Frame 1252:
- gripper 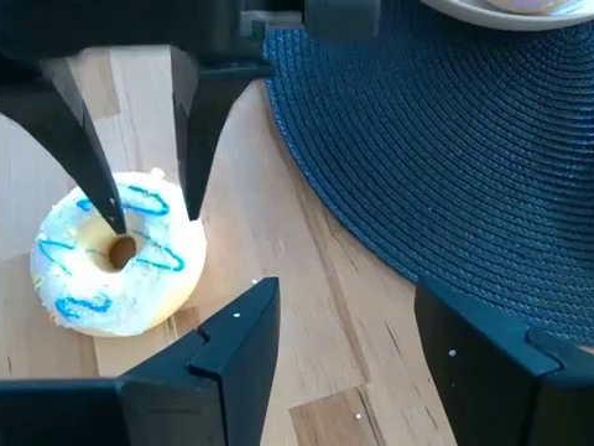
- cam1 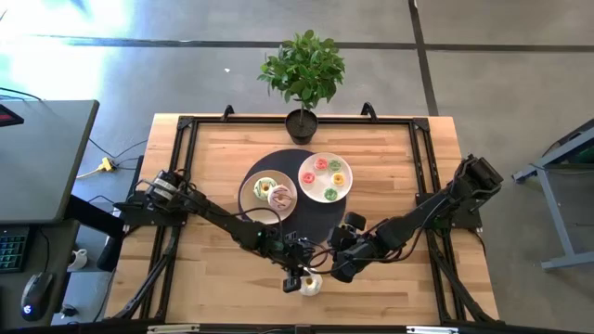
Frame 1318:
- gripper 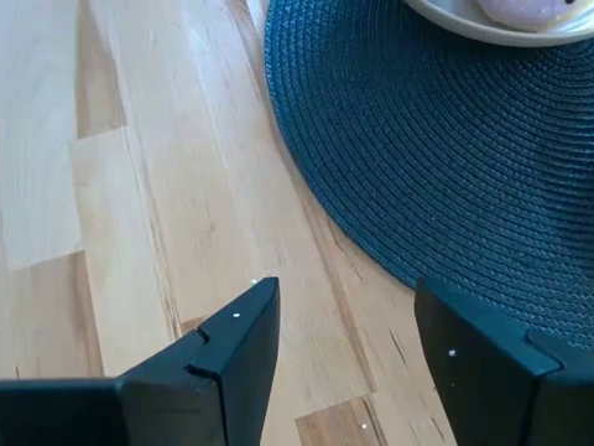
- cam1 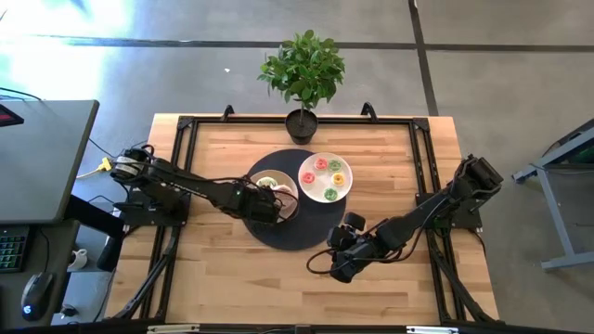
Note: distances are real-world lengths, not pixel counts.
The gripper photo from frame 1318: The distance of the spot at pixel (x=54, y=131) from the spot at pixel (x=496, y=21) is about 27.8 centimetres.
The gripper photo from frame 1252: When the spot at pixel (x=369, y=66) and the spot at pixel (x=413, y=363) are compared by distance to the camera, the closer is the spot at pixel (x=413, y=363).
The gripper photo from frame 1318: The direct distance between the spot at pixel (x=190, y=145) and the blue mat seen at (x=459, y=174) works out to 15.9 centimetres.
